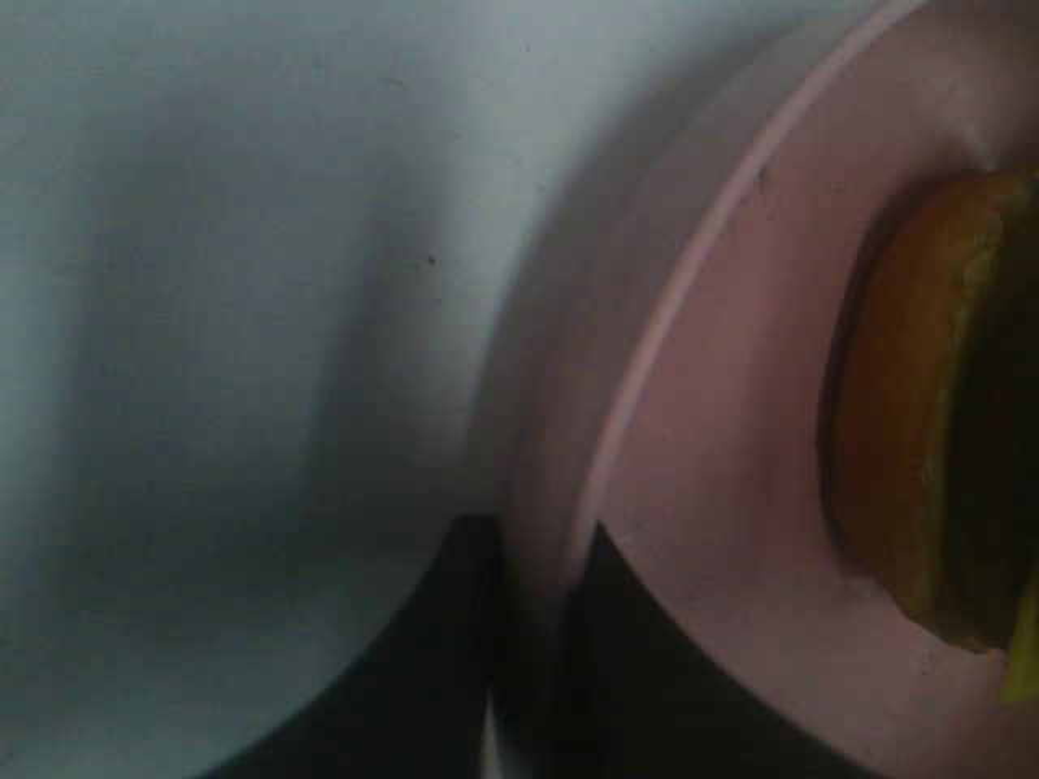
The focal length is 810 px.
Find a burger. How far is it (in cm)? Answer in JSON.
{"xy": [927, 437], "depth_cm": 13.8}
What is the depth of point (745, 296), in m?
0.137
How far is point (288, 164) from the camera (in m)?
0.117
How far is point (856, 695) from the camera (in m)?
0.163
